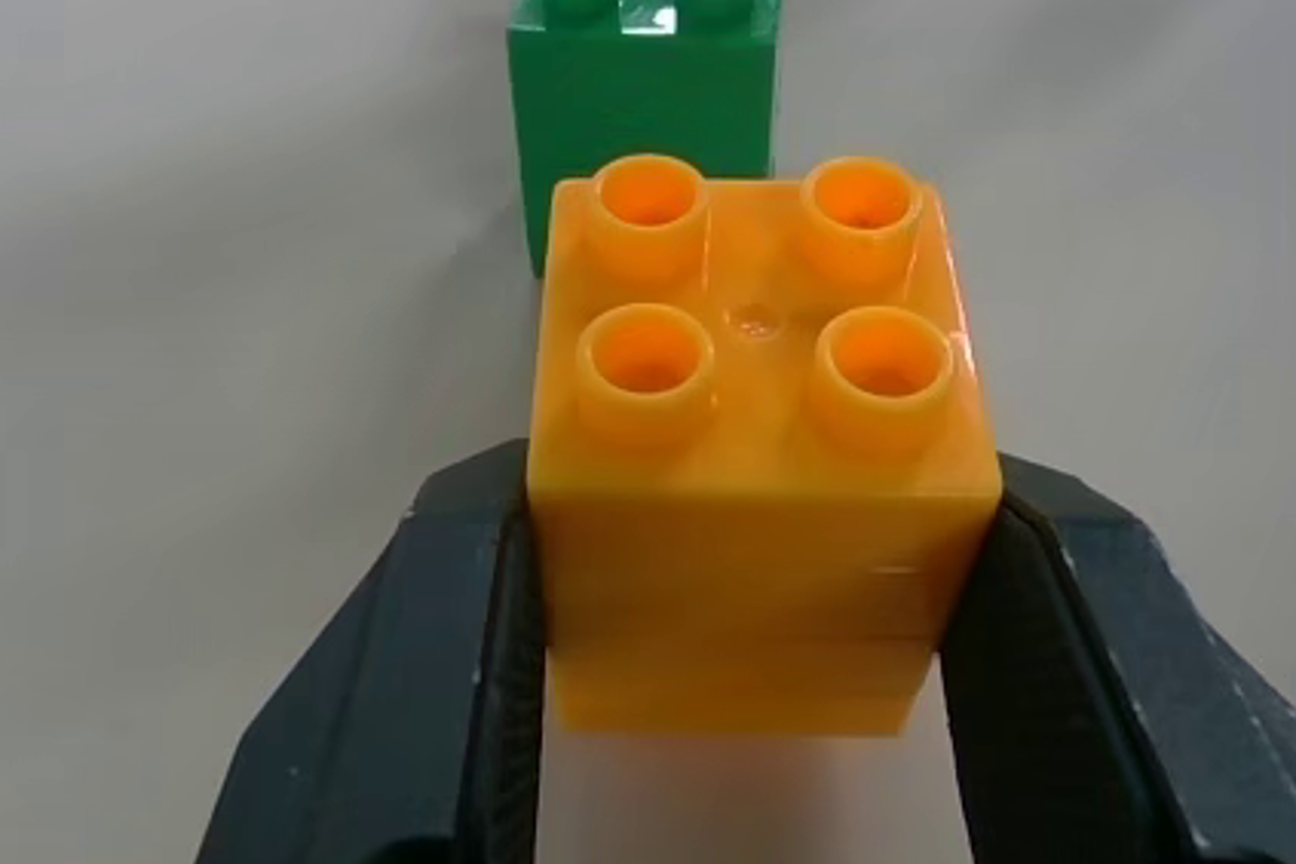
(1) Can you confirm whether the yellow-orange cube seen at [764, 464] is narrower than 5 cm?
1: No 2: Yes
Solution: 2
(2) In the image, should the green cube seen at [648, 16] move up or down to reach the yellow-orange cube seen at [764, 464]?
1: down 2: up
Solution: 1
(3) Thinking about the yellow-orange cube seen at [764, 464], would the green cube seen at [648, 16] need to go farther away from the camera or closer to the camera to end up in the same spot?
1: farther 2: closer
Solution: 2
